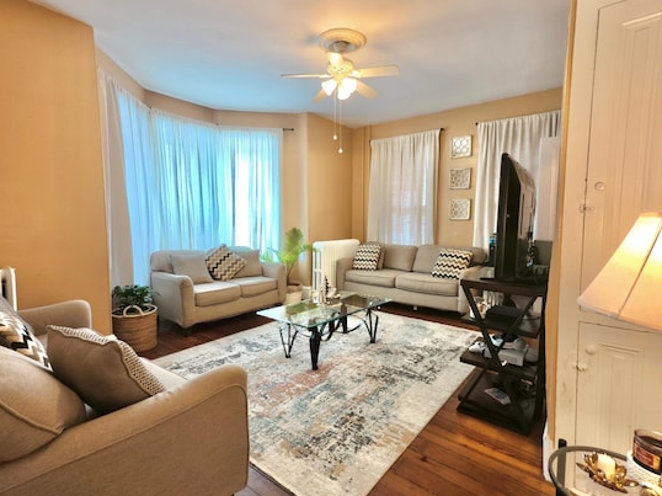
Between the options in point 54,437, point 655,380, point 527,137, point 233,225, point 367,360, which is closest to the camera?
point 54,437

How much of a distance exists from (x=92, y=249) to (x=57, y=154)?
75cm

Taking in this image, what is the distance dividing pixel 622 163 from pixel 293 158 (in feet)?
13.8

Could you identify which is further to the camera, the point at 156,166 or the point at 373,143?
the point at 373,143

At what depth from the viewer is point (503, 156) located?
167 centimetres

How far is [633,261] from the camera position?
82cm

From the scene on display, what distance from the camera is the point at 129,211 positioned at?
11.5 ft

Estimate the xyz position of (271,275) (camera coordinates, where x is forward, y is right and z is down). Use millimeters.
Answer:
(4283, -774, 349)

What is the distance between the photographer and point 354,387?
91.4 inches

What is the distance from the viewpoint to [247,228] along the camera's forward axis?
4846mm

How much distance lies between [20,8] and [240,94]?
78.9 inches

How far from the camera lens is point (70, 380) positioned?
3.46 ft

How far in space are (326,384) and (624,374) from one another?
5.51 ft

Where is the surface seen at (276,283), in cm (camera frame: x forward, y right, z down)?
(419, -70, 45)

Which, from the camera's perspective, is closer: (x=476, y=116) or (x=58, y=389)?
(x=58, y=389)

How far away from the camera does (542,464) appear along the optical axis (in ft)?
5.21

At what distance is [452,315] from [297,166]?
10.0ft

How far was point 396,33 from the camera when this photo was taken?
8.32 feet

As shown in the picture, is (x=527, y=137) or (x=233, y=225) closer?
(x=527, y=137)

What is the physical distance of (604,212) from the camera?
132 centimetres

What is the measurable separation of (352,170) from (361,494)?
4885 millimetres

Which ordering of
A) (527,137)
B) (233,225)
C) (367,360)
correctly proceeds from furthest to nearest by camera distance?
1. (233,225)
2. (527,137)
3. (367,360)

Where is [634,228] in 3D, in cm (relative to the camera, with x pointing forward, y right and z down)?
(87, 83, -5)
